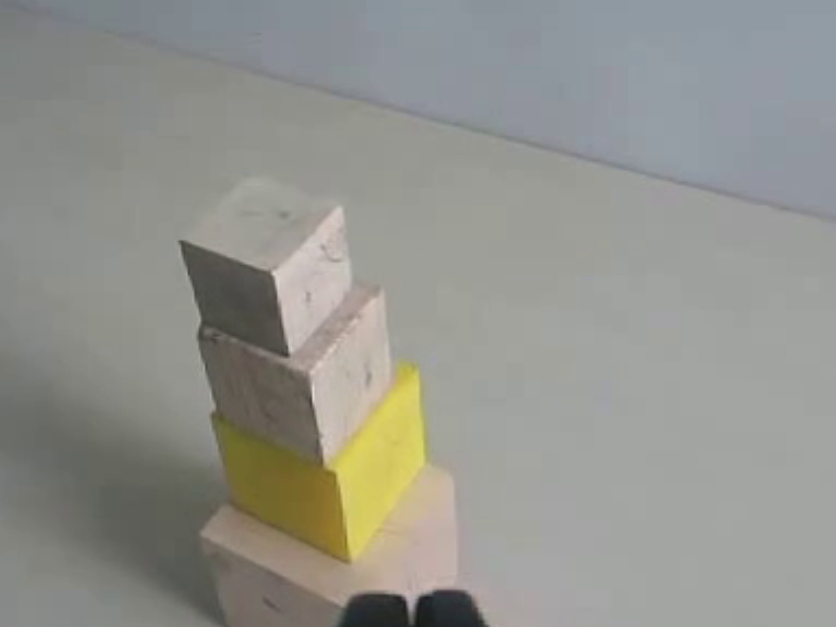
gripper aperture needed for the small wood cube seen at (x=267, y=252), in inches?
My estimate is 2.2in.

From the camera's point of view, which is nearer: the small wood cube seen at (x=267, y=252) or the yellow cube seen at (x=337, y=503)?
Should be the small wood cube.

